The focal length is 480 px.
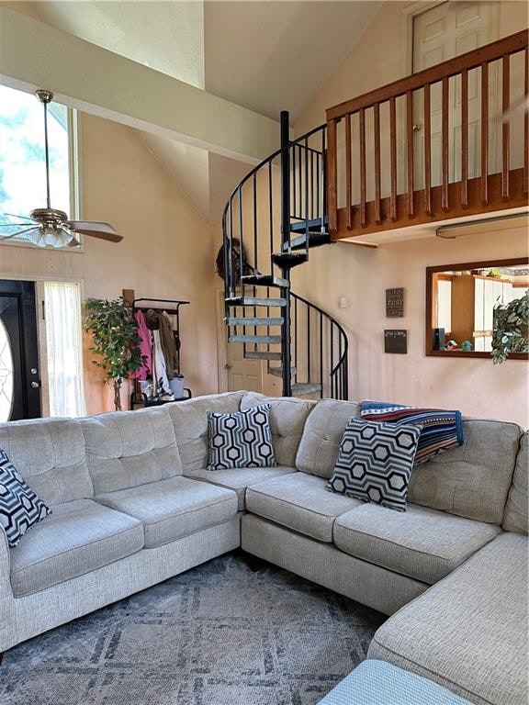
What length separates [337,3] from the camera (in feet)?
15.3

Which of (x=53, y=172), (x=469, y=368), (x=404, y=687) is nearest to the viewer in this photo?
(x=404, y=687)

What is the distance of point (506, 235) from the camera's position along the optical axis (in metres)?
4.20

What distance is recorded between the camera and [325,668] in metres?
1.92

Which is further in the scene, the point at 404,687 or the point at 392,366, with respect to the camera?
the point at 392,366

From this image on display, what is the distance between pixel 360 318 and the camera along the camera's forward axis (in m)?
5.25

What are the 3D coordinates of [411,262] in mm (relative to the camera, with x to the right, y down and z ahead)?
(1484, -911, 4828)

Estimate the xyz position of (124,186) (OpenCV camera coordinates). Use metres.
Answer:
(-1.73, -2.05, 5.93)

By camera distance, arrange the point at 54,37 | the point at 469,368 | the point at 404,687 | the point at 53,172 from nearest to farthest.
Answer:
1. the point at 404,687
2. the point at 54,37
3. the point at 469,368
4. the point at 53,172

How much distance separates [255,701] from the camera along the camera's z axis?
176cm

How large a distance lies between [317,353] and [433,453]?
130 inches

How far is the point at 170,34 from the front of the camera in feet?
14.8

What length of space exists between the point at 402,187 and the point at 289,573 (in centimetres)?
380

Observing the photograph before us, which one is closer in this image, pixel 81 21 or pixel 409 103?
pixel 409 103

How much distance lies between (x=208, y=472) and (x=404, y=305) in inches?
112

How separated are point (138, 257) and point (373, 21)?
368cm

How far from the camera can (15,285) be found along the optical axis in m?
5.08

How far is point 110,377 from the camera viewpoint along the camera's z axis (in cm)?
556

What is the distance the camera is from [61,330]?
5.45 meters

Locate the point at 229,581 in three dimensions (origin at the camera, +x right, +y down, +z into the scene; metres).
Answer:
(-0.19, 1.23, 2.58)

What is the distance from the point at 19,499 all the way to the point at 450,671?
1860mm

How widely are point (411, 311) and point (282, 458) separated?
2.42 m
